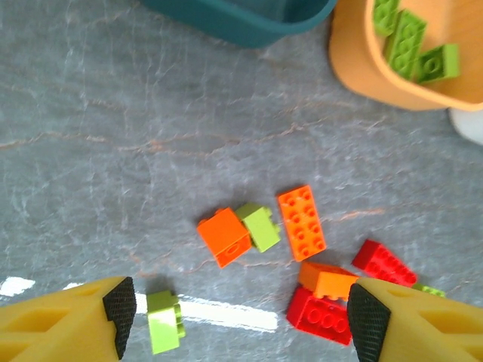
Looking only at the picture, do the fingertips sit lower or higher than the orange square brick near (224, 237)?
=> lower
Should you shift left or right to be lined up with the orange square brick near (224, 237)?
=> left
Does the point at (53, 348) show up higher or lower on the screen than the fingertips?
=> lower
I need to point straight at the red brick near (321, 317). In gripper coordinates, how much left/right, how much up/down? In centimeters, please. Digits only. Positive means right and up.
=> [7.1, -15.1]
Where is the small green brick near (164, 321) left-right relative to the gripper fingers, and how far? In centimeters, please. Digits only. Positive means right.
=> -5.4
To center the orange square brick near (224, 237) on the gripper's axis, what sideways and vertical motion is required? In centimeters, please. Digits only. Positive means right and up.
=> [-1.3, -6.4]
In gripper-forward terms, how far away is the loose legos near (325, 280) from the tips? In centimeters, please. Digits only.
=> 12.2
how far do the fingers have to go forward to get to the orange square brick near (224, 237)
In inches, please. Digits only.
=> 4.6
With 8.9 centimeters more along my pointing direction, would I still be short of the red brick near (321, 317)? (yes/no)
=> yes
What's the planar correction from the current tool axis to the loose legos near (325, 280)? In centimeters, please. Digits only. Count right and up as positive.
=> [7.2, -11.3]
